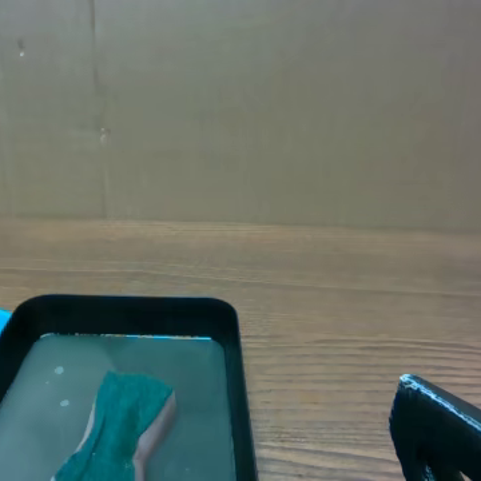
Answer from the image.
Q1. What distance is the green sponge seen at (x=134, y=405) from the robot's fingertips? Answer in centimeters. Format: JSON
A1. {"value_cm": 21}

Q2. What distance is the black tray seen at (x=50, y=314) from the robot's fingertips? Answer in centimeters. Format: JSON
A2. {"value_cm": 32}

